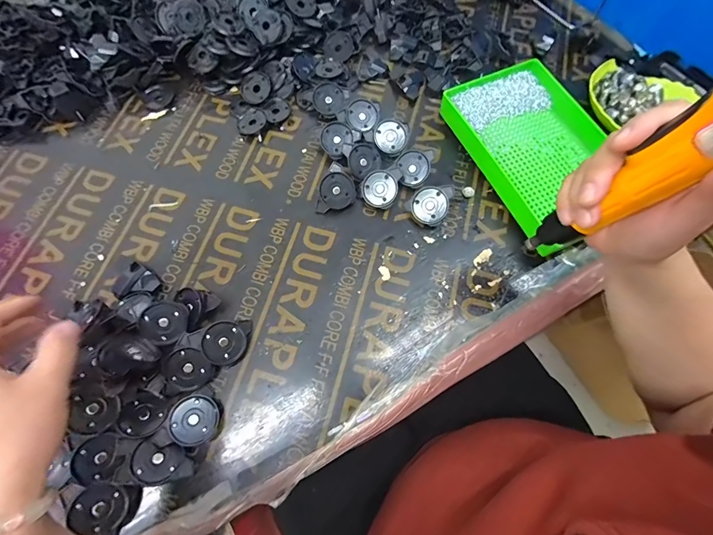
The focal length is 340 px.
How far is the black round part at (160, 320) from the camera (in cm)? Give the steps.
Edges: (137, 324), (187, 324)
Actual span ≈ 5.1 cm
Span in pixels = 187 − 137 = 50 px
Depth = focal length × actual span ÷ span in pixels = 340 × 5.1 ÷ 50 = 34.7 cm
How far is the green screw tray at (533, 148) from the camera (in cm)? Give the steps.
Edges: (445, 91), (540, 225)
Actual span ≈ 21.1 cm
Span in pixels = √((540 − 445)² + (225 − 91)²) = 164 px
Depth = focal length × actual span ÷ span in pixels = 340 × 21.1 ÷ 164 = 43.7 cm
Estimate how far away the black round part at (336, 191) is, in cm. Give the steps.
Edges: (335, 163), (335, 211)
Actual span ≈ 5.9 cm
Span in pixels = 211 − 163 = 48 px
Depth = focal length × actual span ÷ span in pixels = 340 × 5.9 ÷ 48 = 41.8 cm
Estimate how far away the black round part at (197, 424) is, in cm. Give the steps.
Edges: (167, 420), (220, 420)
Actual span ≈ 5.0 cm
Span in pixels = 220 − 167 = 53 px
Depth = focal length × actual span ÷ span in pixels = 340 × 5.0 ÷ 53 = 32.1 cm
